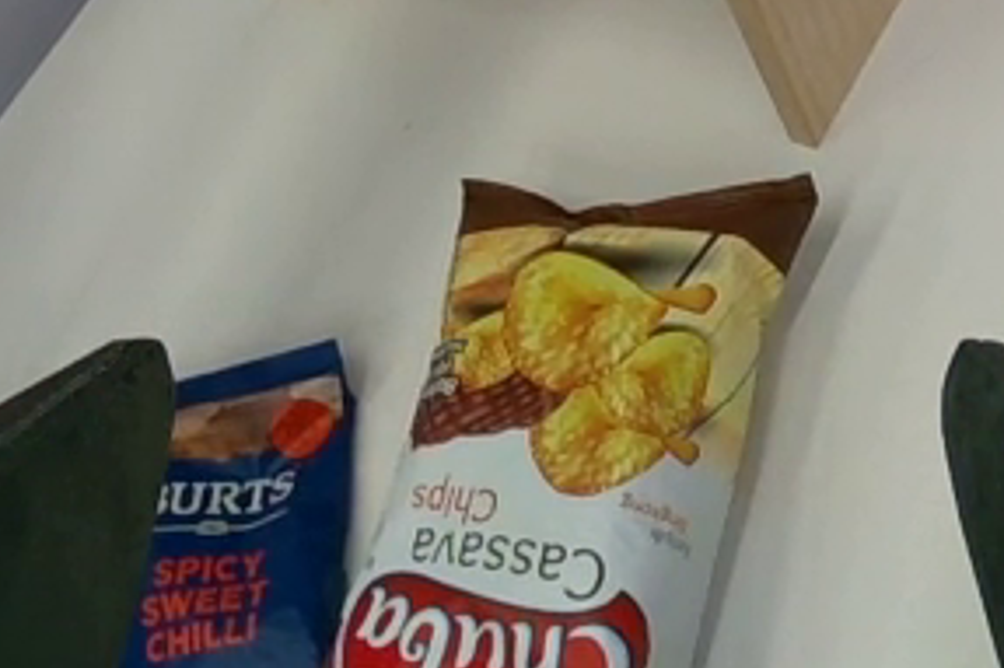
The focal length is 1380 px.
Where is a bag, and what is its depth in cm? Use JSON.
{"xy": [526, 606], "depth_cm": 49.6}
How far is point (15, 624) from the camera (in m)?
0.11
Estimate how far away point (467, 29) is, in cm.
78.2
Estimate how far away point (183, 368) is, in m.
0.73
